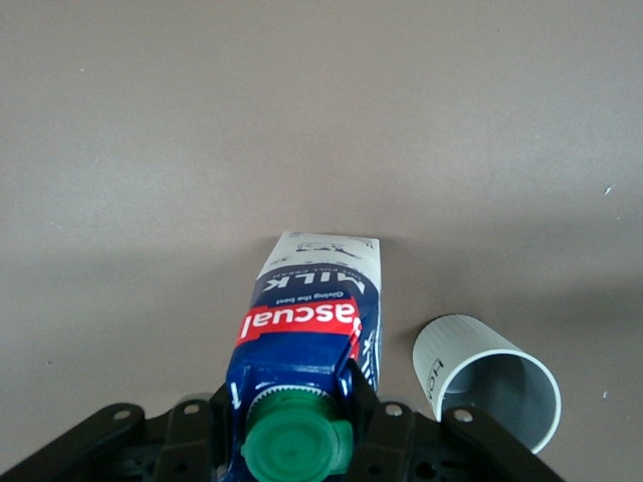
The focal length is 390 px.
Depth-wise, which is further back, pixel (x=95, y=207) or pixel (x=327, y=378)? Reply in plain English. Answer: Between pixel (x=95, y=207) and pixel (x=327, y=378), the greater distance from the camera belongs to pixel (x=95, y=207).
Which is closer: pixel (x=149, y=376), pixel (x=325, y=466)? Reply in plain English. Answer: Of pixel (x=149, y=376) and pixel (x=325, y=466), the one in front from the camera's view is pixel (x=325, y=466).
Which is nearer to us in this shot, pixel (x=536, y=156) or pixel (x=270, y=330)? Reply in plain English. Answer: In the comparison between pixel (x=536, y=156) and pixel (x=270, y=330), the closer to the camera is pixel (x=270, y=330).
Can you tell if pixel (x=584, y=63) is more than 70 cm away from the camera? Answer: no
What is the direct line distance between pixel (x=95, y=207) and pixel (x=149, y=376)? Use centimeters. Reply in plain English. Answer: The actual distance between pixel (x=95, y=207) and pixel (x=149, y=376) is close to 16.3 cm.
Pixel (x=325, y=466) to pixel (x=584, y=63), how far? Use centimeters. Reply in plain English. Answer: The straight-line distance between pixel (x=325, y=466) and pixel (x=584, y=63) is 37.3 cm.
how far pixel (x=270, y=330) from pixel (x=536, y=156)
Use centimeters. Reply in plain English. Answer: Measured point to point, pixel (x=270, y=330) and pixel (x=536, y=156) are 29.8 cm apart.
